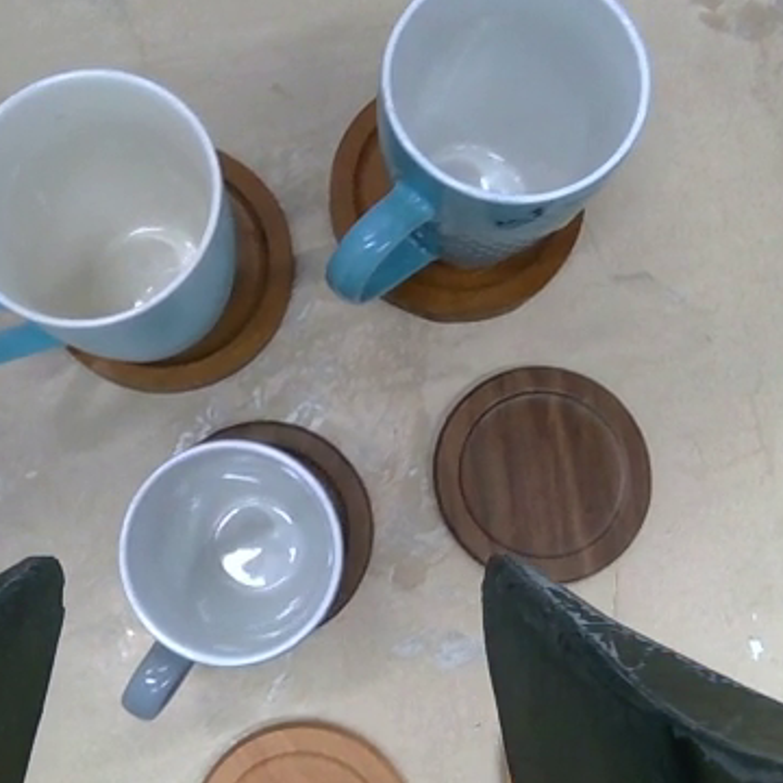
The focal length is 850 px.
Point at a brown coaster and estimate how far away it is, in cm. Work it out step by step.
Pixel: (540, 460)
Edges: (437, 442), (649, 499)
Span in the image = √((649 - 437)² + (499 - 442)²) = 220 px
Actual span ≈ 9.0 cm
Depth = focal length × actual span / span in the image = 850 × 9.0 / 220 = 34.8 cm
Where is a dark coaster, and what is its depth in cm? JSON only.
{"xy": [255, 312], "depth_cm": 35.6}
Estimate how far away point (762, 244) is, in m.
0.37
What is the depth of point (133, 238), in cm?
35.6
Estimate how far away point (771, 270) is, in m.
0.36
